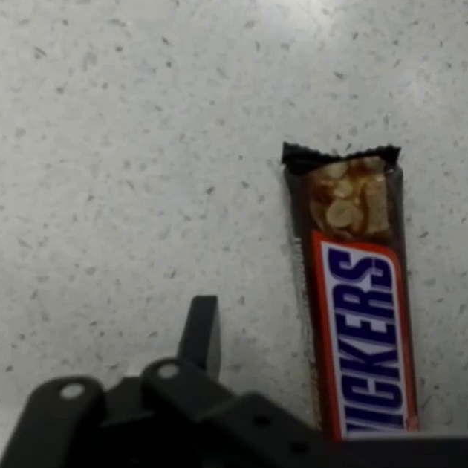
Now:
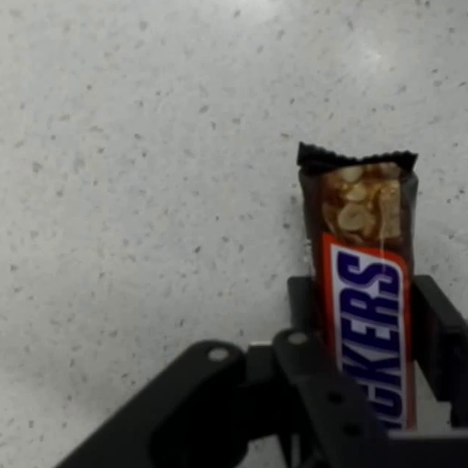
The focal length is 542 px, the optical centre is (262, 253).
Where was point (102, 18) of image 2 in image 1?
out of view
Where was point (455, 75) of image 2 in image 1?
out of view
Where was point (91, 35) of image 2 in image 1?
out of view
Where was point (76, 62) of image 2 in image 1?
out of view
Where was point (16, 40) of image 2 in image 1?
out of view
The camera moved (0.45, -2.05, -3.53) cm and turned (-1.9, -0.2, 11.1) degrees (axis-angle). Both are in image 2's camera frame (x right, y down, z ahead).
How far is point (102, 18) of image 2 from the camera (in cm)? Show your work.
In image 1: out of view, so can't triangulate
Depth ≈ 18.8 cm
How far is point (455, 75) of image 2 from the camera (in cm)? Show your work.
In image 1: out of view, so can't triangulate
Depth ≈ 19.7 cm
